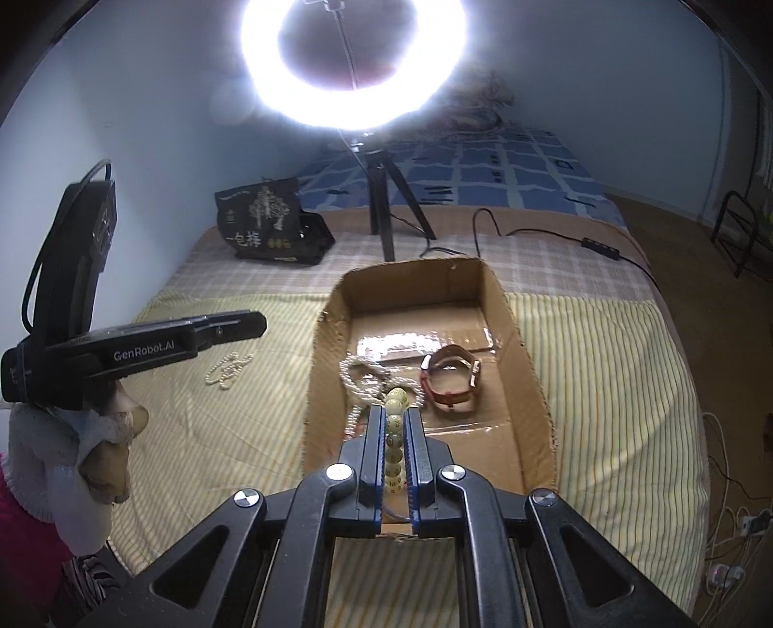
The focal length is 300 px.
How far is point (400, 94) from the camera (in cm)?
26.0
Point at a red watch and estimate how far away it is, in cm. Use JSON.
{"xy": [447, 354], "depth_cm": 29.2}
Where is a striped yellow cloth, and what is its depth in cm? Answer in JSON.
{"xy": [610, 369], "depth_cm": 25.2}
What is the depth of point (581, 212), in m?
0.491
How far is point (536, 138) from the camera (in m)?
0.924
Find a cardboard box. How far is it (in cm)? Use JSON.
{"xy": [393, 315], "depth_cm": 35.1}
